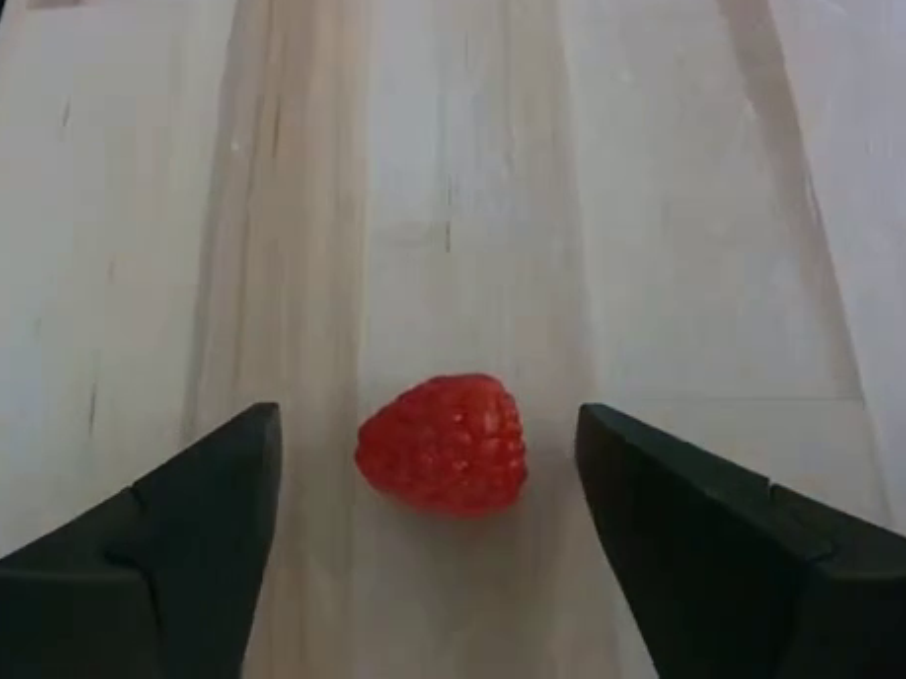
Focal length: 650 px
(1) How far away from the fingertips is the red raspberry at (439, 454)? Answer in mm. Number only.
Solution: 8
